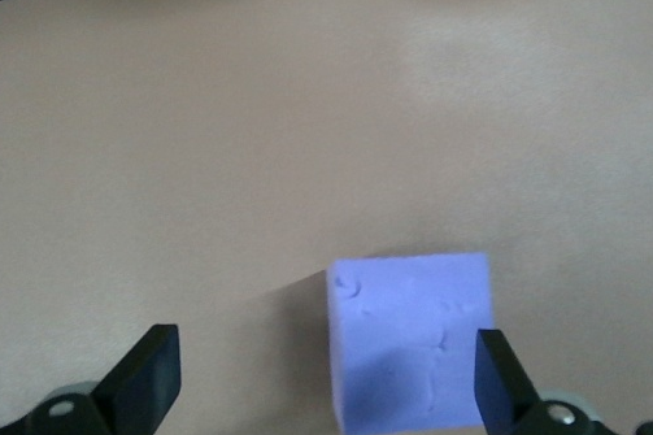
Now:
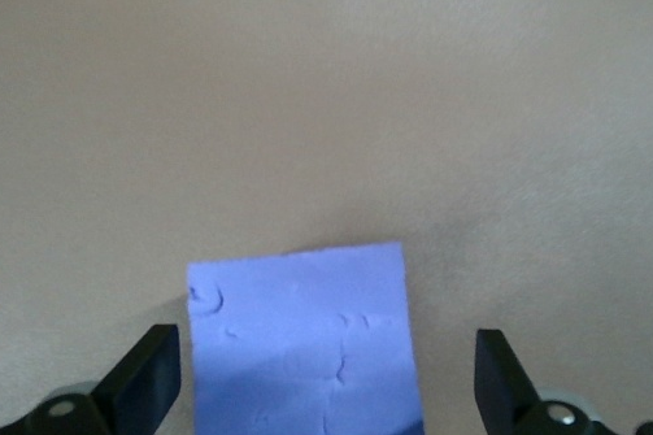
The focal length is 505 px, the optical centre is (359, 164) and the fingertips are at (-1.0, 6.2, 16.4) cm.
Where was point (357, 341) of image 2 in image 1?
[455, 322]
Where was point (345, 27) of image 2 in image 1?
[422, 73]
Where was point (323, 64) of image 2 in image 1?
[404, 102]
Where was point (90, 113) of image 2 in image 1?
[216, 130]
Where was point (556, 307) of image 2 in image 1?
[581, 308]
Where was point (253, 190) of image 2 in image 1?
[349, 201]
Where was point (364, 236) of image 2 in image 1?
[435, 243]
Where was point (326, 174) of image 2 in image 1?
[406, 192]
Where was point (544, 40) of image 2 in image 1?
[580, 92]
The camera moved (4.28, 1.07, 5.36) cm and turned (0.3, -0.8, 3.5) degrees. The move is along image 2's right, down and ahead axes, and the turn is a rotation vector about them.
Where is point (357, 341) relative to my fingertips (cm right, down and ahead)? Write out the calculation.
Match in image 1: (455, 322)
Lens distortion: small
With the camera's turn undone = (455, 322) rotated by (-0.3, 0.8, -3.5) degrees = (472, 319)
Disparity in x = 472 - 357 = 115 px
Pixels from centre = 472 - 359 = 113 px
Depth = (focal length * move right - pixels from centre * move ahead) / disparity = (505 * 4.28 - 113 * 5.36) / 115 = (2161.4 - 605.68) / 115 = 1555.72 / 115 = 13.5 cm
Right of the camera = (x - centre x) * depth / focal length = (357 - 359) * 13.5 / 505 = -0.1 cm
Down from the camera = (y - centre y) * depth / focal length = (341 - 164) * 13.5 / 505 = 4.7 cm
Offset = (right, down, depth) - fingertips = (-0.1, 4.7, 13.5) - (-1.0, 6.2, 16.4) = (0.9, -1.5, -2.9) cm
Between the fingers? maybe
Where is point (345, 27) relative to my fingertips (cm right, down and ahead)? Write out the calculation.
Match in image 1: (422, 73)
Lens distortion: small
With the camera's turn undone = (422, 73) rotated by (-0.3, 0.8, -3.5) degrees = (424, 72)
Disparity in x = 424 - 345 = 79 px
Pixels from centre = 424 - 359 = 65 px
Depth = (focal length * move right - pixels from centre * move ahead) / disparity = (505 * 4.28 - 65 * 5.36) / 79 = (2161.4 - 348.4) / 79 = 1813 / 79 = 22.9 cm
Right of the camera = (x - centre x) * depth / focal length = (345 - 359) * 22.9 / 505 = -0.6 cm
Down from the camera = (y - centre y) * depth / focal length = (27 - 164) * 22.9 / 505 = -6.2 cm
Offset = (right, down, depth) - fingertips = (-0.6, -6.2, 22.9) - (-1.0, 6.2, 16.4) = (0.4, -12.4, 6.5) cm
Between the fingers? no
